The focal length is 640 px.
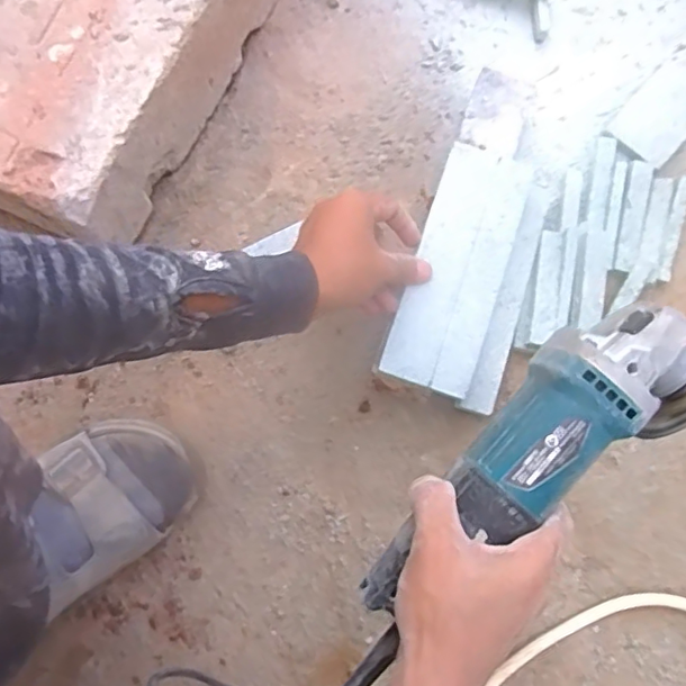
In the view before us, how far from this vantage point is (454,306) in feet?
1.62

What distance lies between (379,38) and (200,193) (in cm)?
22.8

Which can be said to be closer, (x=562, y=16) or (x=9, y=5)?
(x=9, y=5)

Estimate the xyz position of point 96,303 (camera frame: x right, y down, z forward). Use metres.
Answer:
(-0.130, -0.021, 0.343)

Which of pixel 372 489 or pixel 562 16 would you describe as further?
pixel 562 16

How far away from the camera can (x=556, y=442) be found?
352mm

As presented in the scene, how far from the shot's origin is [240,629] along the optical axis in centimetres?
49.4

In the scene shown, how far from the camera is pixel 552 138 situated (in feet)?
1.89

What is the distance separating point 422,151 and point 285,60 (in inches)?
6.35

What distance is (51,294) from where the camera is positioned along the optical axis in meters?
0.33

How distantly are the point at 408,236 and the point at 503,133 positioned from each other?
4.98 inches

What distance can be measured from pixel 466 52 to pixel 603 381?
0.39 meters

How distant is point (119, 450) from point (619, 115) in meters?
0.52

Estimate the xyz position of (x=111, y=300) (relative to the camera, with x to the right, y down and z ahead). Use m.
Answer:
(-0.124, -0.022, 0.348)

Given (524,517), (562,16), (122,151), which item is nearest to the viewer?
(524,517)

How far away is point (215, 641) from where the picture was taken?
0.49m

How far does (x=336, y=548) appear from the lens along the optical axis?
0.50 m

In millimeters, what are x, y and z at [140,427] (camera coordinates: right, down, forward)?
(-158, 66, 504)

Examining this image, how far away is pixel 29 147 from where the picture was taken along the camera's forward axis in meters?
0.50

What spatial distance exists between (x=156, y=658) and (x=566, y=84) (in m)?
0.60

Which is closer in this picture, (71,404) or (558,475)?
(558,475)

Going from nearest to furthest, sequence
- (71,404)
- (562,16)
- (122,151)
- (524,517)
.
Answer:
(524,517) → (122,151) → (71,404) → (562,16)

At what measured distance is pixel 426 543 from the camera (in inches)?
13.19
